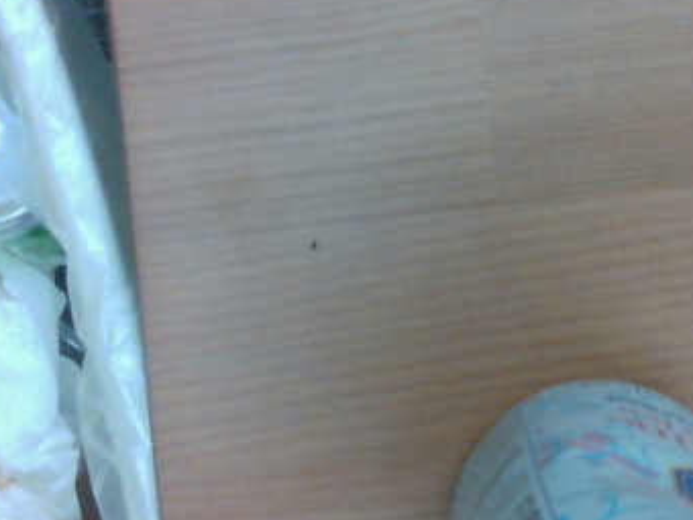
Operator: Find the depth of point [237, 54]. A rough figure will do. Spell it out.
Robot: twenty-four centimetres
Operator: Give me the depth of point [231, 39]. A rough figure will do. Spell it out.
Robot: twenty-four centimetres
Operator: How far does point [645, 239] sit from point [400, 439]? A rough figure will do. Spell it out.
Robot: six centimetres
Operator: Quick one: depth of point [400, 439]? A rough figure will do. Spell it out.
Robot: twenty-four centimetres
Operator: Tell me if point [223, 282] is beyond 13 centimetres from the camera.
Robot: yes
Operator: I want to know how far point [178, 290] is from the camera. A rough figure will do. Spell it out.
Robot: twenty-four centimetres
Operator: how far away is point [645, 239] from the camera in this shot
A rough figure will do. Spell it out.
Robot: twenty-three centimetres
